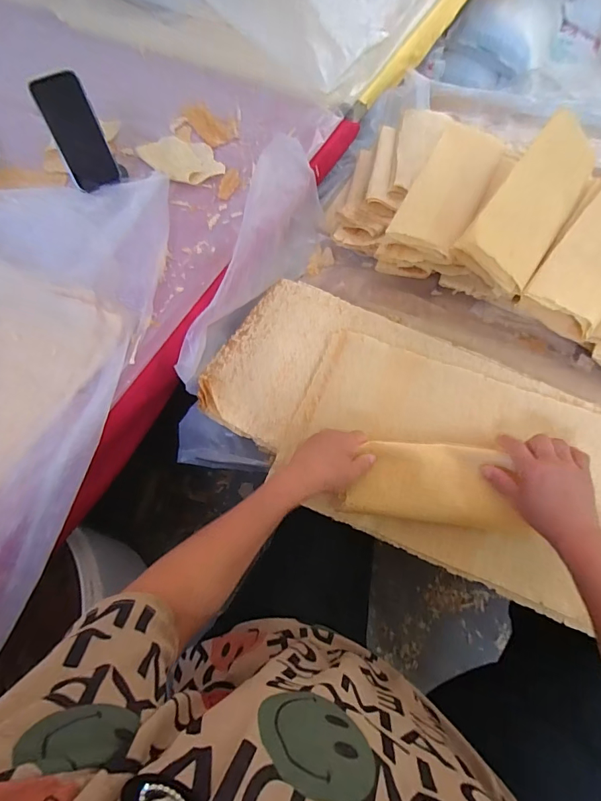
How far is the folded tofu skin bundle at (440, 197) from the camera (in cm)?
68.3
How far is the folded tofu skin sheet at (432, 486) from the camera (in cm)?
53.5
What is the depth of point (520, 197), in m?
0.578
